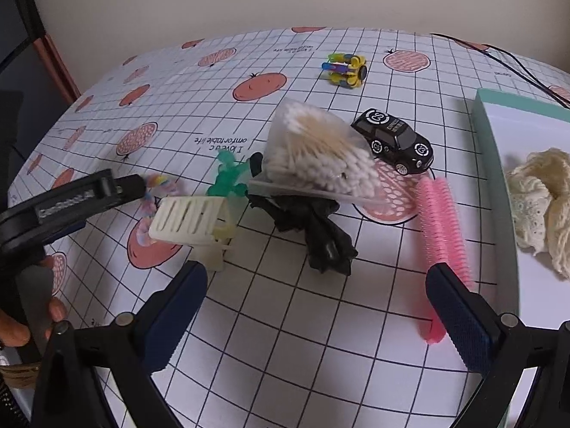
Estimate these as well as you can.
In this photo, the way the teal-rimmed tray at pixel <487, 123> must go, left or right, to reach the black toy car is left.
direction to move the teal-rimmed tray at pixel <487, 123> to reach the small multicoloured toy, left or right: left
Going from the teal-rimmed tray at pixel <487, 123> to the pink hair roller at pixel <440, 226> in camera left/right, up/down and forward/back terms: 6.9 centimeters to the left, 7.6 centimeters down and 3.8 centimeters back.
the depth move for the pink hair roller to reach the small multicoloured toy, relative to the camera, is farther
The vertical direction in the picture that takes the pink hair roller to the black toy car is up.
